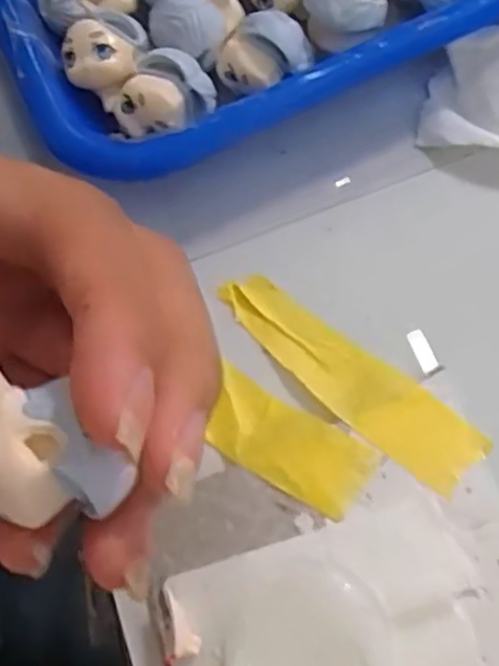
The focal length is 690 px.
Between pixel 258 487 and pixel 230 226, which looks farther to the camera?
pixel 230 226

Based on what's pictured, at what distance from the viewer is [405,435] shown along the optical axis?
0.184 metres

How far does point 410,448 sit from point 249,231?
7.8cm

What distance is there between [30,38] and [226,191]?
0.237ft

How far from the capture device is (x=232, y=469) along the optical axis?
7.46 inches

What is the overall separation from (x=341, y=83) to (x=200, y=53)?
0.143 ft

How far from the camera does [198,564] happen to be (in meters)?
0.184

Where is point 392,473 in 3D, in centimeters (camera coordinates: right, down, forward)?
(3.8, 3.6, 18.3)

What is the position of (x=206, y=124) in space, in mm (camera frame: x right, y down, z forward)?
(-11, -58, 187)

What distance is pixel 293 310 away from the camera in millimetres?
202

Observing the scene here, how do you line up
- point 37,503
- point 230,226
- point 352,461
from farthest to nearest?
point 230,226 → point 352,461 → point 37,503

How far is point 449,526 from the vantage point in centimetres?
17.8

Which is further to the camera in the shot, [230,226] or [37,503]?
[230,226]

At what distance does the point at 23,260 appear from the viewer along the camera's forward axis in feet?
0.444

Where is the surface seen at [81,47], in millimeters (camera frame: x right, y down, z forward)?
(-46, -80, 192)

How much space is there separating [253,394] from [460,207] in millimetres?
86

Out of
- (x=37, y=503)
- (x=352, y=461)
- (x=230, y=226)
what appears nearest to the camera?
(x=37, y=503)

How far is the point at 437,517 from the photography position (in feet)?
0.583

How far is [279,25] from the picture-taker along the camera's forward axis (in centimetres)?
19.1

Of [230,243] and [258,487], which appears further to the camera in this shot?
[230,243]

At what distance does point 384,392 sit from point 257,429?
0.116 ft

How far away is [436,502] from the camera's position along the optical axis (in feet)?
0.587
